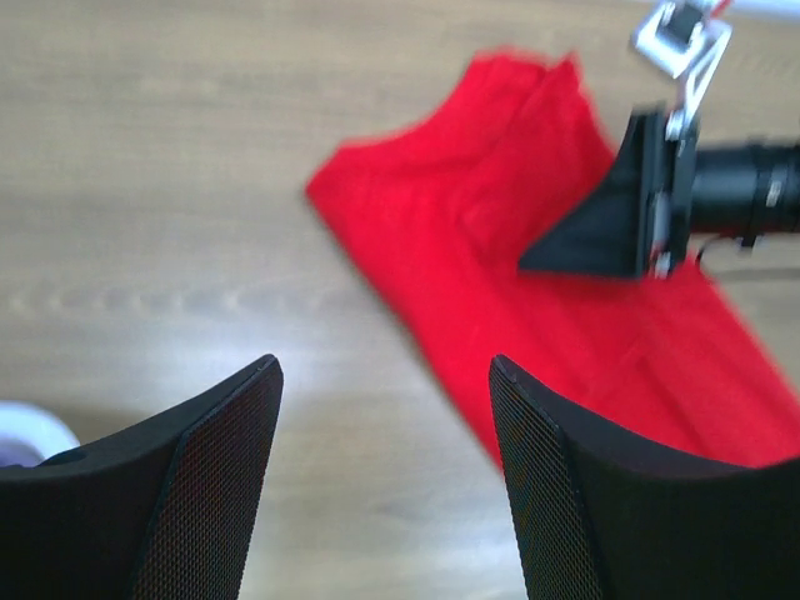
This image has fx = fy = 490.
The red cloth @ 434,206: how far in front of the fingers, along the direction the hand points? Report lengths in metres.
0.219
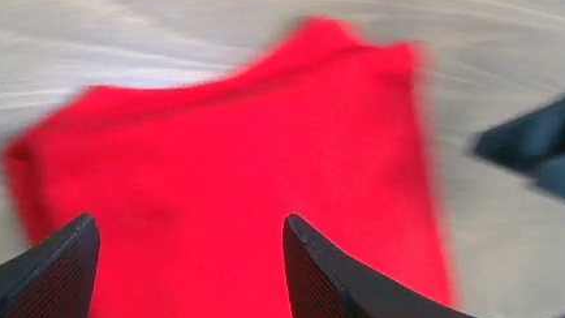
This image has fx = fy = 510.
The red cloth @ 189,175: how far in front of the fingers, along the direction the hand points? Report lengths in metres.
0.083
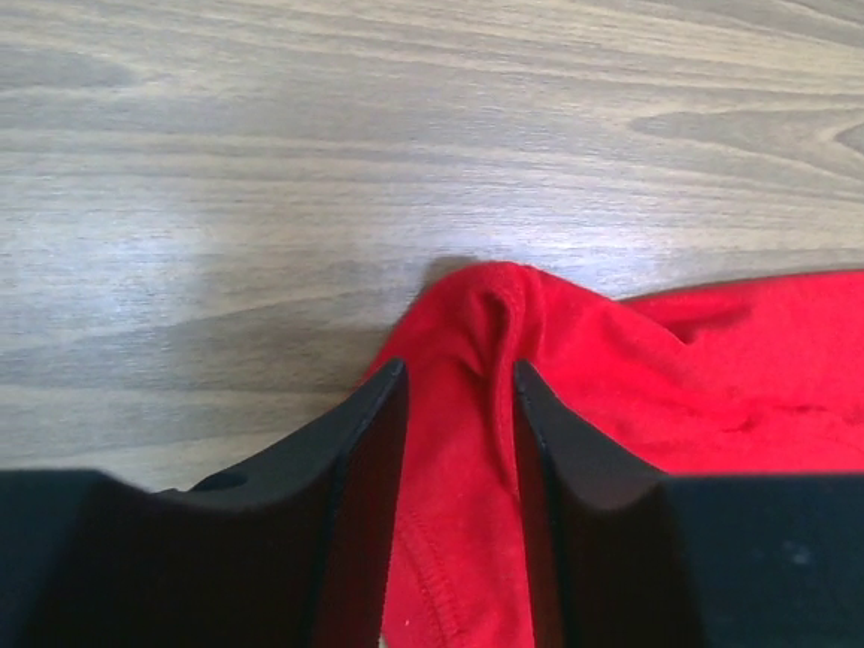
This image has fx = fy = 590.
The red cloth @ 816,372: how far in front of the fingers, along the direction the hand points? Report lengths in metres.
0.045
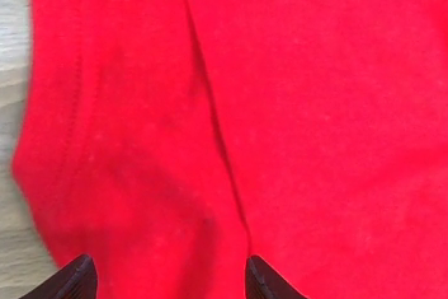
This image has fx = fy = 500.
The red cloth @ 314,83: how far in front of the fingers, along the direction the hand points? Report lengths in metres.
0.099
